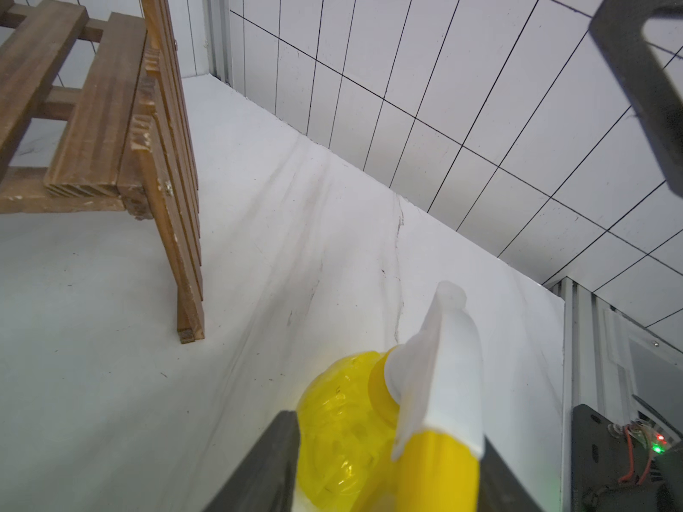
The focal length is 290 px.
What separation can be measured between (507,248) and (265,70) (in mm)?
483

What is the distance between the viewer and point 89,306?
0.773ft

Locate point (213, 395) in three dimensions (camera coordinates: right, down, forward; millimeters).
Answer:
(-92, 96, 215)

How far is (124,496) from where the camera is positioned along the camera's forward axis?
6.91 inches

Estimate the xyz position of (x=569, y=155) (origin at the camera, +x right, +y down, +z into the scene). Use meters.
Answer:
(0.286, -0.118, 0.342)

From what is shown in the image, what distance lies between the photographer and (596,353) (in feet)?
1.07

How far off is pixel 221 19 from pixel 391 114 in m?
0.31

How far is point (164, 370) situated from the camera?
0.718ft

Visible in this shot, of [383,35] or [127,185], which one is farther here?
[383,35]

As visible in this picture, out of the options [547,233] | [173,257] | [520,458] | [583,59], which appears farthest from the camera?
[547,233]

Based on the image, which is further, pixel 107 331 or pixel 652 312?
pixel 652 312

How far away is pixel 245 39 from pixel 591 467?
2.190 ft

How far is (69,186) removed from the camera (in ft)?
0.40

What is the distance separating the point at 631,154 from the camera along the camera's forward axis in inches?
12.17

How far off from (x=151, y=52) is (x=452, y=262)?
340 mm

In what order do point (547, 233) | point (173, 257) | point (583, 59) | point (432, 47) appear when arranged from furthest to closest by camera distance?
point (547, 233) > point (432, 47) > point (583, 59) > point (173, 257)

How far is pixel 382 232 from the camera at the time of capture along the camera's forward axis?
0.37 meters

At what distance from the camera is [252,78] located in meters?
0.51

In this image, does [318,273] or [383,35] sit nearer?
[318,273]

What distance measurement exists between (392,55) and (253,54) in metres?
0.24

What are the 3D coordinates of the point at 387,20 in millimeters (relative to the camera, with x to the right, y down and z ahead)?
(61, -286, 371)

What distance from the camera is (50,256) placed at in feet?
0.83

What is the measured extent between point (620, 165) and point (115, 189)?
47.3cm
